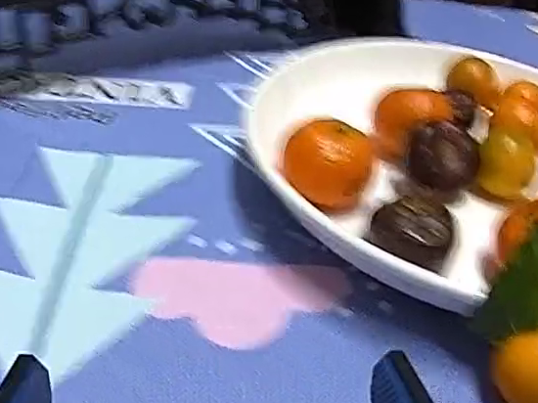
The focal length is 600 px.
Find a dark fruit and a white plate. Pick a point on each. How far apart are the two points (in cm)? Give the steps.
Dark fruit: pixel (410, 227), depth ≈ 23.4 cm
White plate: pixel (339, 81), depth ≈ 36.1 cm
Offset across the image ≈ 8.6 cm
Depth offset = 36.1 - 23.4 = 12.7 cm
Total distance = √(offset across the image² + depth offset²) = √(8.6² + 12.7²) = 15.3 cm
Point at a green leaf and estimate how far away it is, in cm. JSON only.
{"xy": [535, 293], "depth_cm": 18.6}
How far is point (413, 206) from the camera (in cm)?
24.2
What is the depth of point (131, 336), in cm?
22.6
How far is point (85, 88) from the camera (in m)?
0.395
